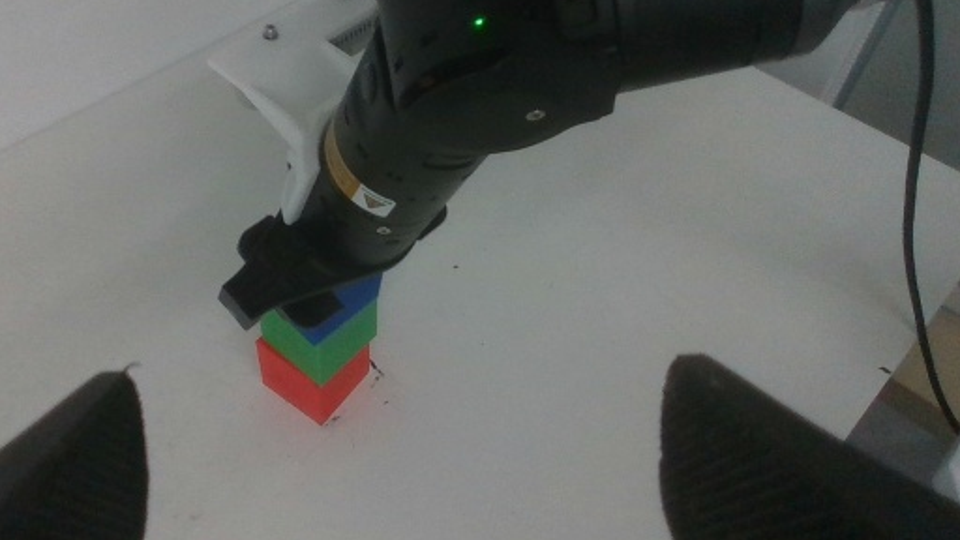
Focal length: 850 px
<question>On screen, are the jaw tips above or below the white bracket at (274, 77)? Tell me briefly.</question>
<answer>The jaw tips appear below the white bracket at (274, 77) in the picture.</answer>
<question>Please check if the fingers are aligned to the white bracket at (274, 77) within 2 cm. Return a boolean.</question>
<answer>false</answer>
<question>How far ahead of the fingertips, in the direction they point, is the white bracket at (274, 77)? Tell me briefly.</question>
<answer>Roughly 24.9 cm ahead of the tips.</answer>
